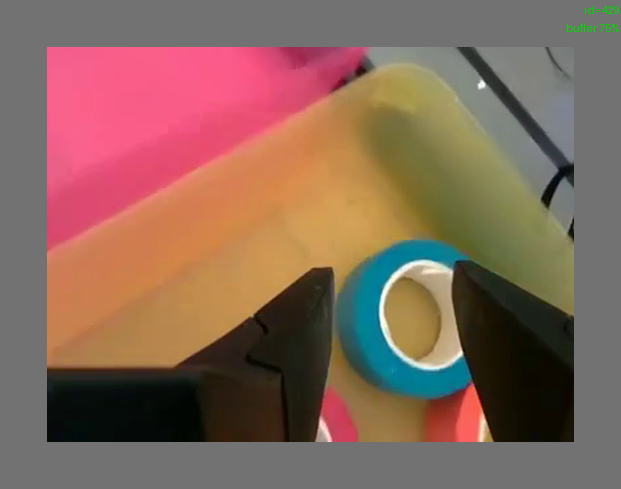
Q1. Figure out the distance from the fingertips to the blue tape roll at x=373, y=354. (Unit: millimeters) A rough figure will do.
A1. 66mm

